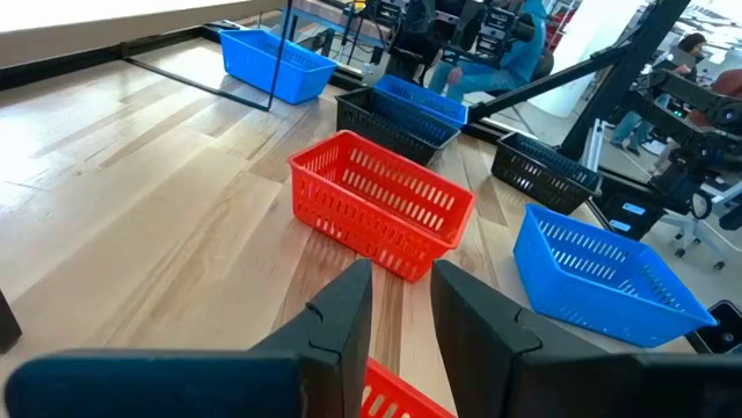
Would cropping away the left half of the photo leave the blue basket at (x=573, y=283) in it? -> Yes
Would a gripper starting at the left edge of the image have less or more risk of hitting the blue basket at (x=573, y=283) than one at the right edge? -> Less
